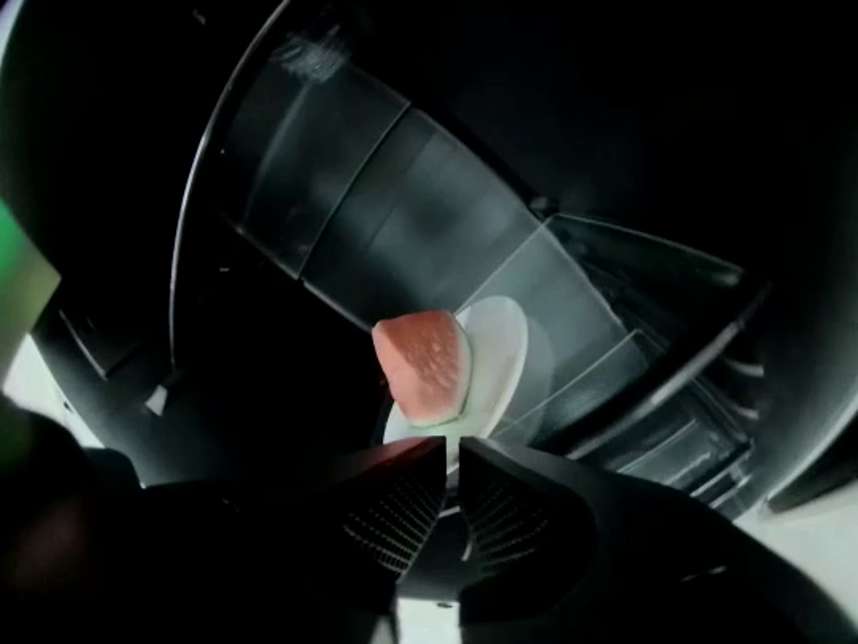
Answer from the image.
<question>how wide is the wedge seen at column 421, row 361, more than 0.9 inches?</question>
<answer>yes</answer>
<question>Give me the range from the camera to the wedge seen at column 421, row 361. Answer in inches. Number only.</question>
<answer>5.9</answer>
